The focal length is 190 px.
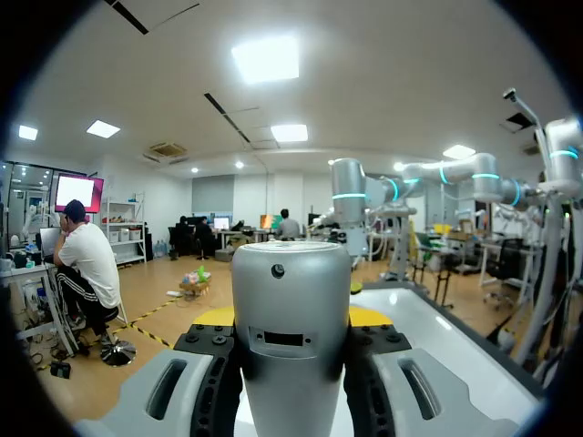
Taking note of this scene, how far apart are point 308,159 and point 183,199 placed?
3.915m

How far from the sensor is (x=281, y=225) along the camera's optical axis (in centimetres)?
424.4

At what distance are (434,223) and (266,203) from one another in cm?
452.0

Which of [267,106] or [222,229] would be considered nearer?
[267,106]

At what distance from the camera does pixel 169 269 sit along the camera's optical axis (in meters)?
3.377

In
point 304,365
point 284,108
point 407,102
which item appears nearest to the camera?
point 304,365

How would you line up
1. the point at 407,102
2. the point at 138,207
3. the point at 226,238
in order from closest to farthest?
the point at 407,102, the point at 138,207, the point at 226,238

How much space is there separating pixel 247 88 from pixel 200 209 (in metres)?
4.349

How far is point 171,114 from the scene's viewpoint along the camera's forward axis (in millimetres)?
2044

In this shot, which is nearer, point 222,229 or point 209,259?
point 209,259

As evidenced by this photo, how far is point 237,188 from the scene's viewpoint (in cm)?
528.7

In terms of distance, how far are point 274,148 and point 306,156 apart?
0.748 metres

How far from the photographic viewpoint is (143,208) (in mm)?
3669

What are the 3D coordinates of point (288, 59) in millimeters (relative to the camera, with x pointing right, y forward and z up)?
(-76, 1331, 1581)

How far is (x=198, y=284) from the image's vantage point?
2282 millimetres

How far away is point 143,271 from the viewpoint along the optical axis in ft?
9.577

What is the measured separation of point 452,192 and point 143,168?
816.0 centimetres

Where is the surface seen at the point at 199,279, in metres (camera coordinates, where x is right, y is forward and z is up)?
(-1.350, 2.367, -0.759)

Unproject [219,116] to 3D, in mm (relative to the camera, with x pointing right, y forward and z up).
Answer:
(-1151, 2413, 1653)

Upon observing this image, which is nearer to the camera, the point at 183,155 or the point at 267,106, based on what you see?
the point at 267,106

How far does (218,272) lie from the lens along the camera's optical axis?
11.595 feet

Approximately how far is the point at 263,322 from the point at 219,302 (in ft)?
8.252

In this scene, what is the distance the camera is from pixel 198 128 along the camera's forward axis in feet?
8.777
